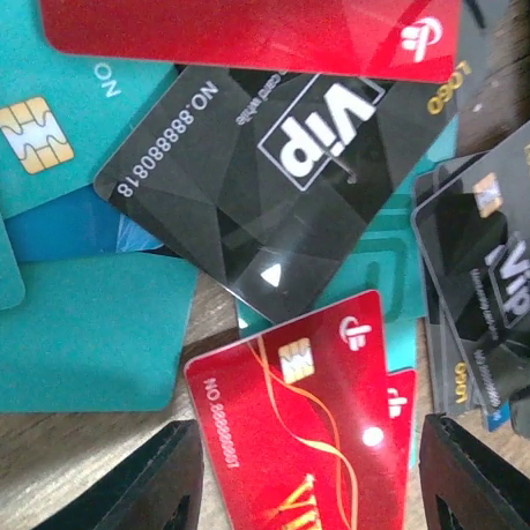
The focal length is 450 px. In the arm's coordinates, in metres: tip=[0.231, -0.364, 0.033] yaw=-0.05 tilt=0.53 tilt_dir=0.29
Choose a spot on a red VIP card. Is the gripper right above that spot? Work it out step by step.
Red VIP card: at (305, 438)
Spot straight below the gripper: (269, 400)
Error right in the picture ~ 0.011 m
Error up in the picture ~ -0.014 m
Picture right, in the arm's axes = (cos(yaw), sin(yaw)) = (cos(-0.05), sin(-0.05)) = (0.999, -0.050)
Picture up, in the arm's axes = (-sin(yaw), cos(yaw)) = (0.050, 0.999)
Move = error right * picture right + error up * picture up = 0.011 * (0.999, -0.050) + (-0.014) * (0.050, 0.999) = (0.010, -0.015) m
Goal = tip + move = (0.231, -0.364) + (0.010, -0.015) = (0.241, -0.379) m
Length of the move = sqrt(0.010**2 + (-0.015)**2) = 0.018 m
Lined up (within 0.02 m)? 0.018 < 0.02, so yes
